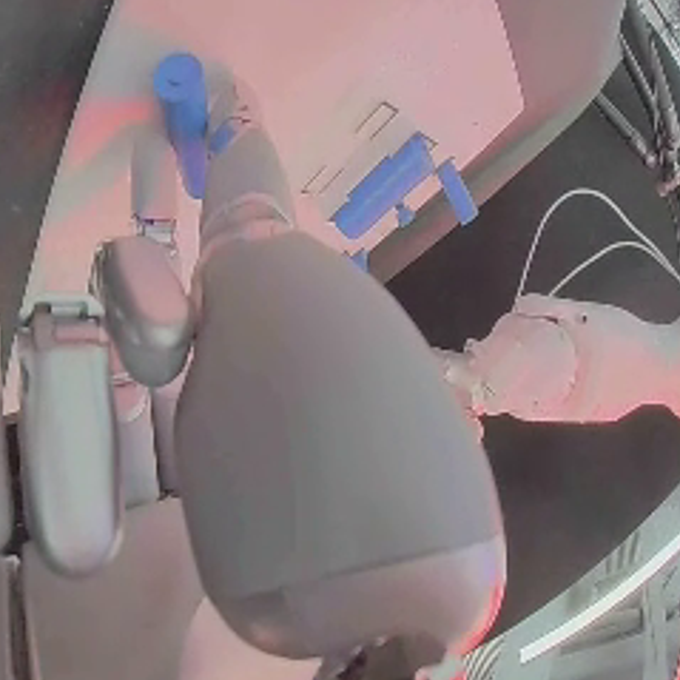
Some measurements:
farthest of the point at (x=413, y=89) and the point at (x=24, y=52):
point at (x=413, y=89)
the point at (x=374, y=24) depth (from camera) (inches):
5.0
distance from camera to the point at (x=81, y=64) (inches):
2.9
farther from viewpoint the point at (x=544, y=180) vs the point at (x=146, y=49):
point at (x=544, y=180)
